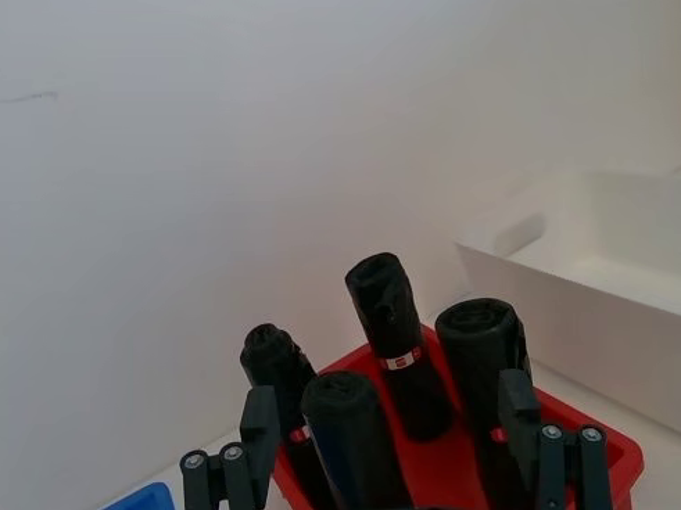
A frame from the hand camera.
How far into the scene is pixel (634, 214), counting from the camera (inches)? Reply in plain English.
The camera sees pixel (634, 214) at a depth of 21.6 inches.
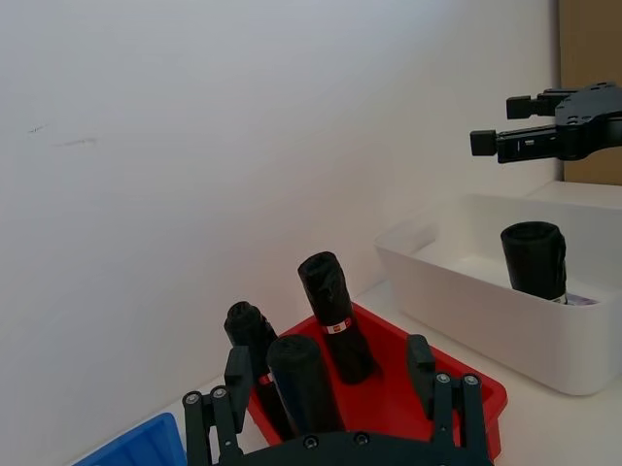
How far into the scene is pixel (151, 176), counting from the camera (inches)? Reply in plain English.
The camera sees pixel (151, 176) at a depth of 18.0 inches.
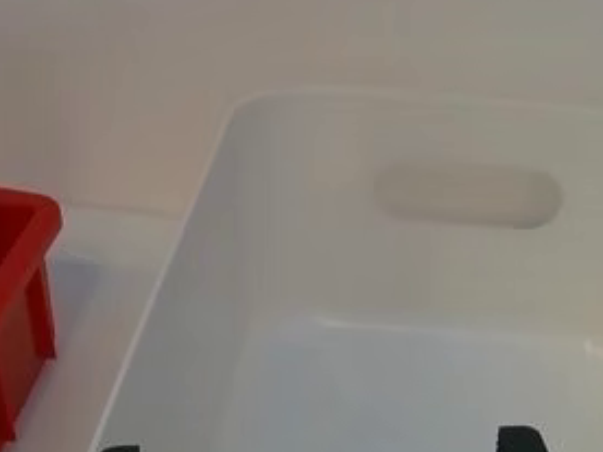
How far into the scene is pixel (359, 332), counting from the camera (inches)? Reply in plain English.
The camera sees pixel (359, 332) at a depth of 15.2 inches.
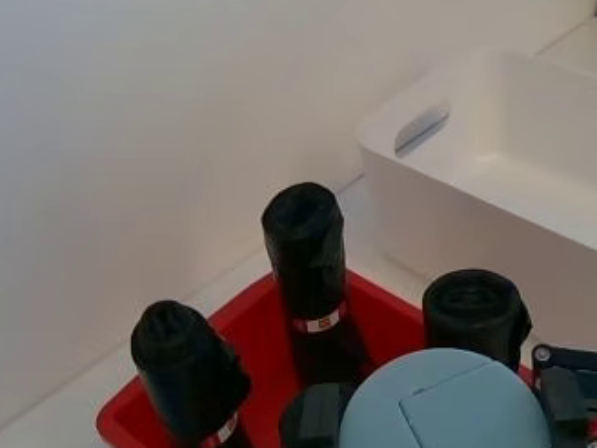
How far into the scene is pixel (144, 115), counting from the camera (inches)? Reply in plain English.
The camera sees pixel (144, 115) at a depth of 19.4 inches.
